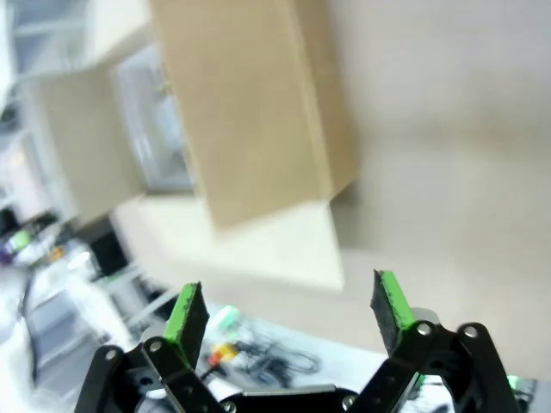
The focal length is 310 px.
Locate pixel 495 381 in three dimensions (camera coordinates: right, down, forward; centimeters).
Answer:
(6.8, 5.2, 6.9)

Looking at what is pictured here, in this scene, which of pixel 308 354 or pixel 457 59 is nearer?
pixel 457 59

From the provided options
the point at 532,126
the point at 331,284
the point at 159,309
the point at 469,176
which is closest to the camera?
the point at 532,126

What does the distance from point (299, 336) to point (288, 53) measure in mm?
761

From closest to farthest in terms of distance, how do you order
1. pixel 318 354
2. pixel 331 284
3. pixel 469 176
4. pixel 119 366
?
1. pixel 119 366
2. pixel 469 176
3. pixel 331 284
4. pixel 318 354

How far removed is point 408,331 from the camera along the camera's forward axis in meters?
0.096

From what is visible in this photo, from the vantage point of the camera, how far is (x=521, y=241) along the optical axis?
0.978ft

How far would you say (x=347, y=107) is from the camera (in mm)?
362

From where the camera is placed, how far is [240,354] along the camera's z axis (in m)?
1.070

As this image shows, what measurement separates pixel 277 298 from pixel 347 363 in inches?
14.54

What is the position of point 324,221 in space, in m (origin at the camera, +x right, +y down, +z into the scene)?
(0.051, 0.009, 0.328)

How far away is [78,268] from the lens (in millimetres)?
1694

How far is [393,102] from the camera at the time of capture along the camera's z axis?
32.6 cm

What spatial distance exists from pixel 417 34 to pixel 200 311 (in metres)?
0.332

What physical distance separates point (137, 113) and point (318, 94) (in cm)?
34.7

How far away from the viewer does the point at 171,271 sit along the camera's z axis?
31.58 inches

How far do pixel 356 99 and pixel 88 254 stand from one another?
179.0cm

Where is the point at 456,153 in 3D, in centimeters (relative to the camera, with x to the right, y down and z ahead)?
(20.5, -6.8, 31.0)

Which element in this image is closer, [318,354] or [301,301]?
[301,301]

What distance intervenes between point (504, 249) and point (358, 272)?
22.3 centimetres

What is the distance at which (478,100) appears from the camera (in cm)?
26.9

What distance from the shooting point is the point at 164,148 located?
0.541 meters

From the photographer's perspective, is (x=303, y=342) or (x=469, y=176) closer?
(x=469, y=176)
